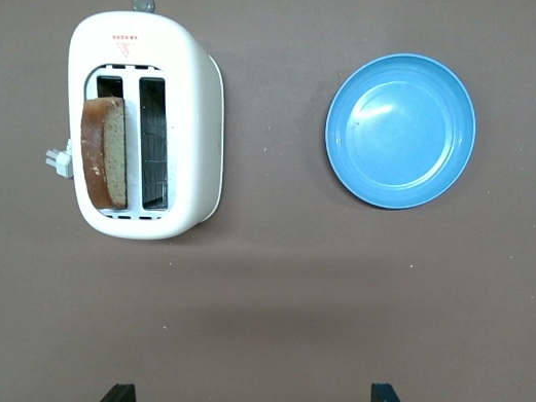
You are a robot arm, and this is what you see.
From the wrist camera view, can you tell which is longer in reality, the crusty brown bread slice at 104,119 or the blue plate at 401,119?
the blue plate
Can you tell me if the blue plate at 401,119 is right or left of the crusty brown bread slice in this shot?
right
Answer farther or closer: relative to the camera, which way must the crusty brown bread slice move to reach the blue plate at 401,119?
farther
